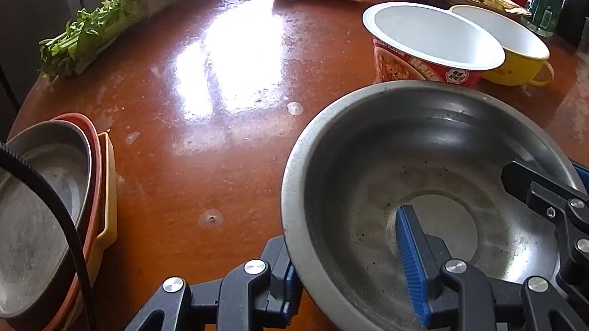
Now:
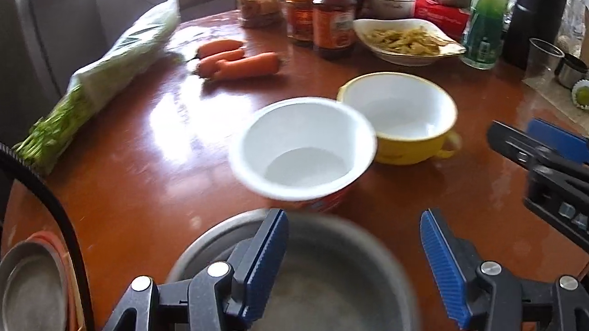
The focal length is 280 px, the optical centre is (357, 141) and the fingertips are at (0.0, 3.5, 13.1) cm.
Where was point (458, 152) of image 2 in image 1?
[546, 85]
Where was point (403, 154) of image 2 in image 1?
[511, 70]
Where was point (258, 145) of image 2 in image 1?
[385, 26]
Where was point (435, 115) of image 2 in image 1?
[530, 46]
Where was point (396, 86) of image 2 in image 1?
[489, 21]
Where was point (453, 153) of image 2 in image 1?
[543, 83]
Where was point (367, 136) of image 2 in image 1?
[492, 40]
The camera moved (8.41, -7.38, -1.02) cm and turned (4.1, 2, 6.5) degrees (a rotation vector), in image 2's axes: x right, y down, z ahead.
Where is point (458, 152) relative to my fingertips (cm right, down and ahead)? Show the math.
In image 1: (546, 85)
Lens distortion: too large to triangulate
Depth: about 28.3 cm
Right of the camera: about 10.8 cm
Down from the camera: about 1.2 cm
Offset = (right, down, depth) - fingertips = (10.8, 1.2, 28.3) - (0.0, 3.5, 13.1) = (10.8, -2.3, 15.2) cm
Between the fingers? no
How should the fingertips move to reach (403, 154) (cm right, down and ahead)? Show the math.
In image 1: (511, 70)
Lens distortion: too large to triangulate
Depth: about 23.5 cm
Right of the camera = (x - centre x) * depth / focal length = (403 - 357) * 23.5 / 280 = 3.9 cm
Down from the camera = (y - centre y) * depth / focal length = (154 - 141) * 23.5 / 280 = 1.1 cm
Offset = (right, down, depth) - fingertips = (3.9, 1.1, 23.5) - (0.0, 3.5, 13.1) = (3.9, -2.4, 10.4) cm
Between the fingers? no
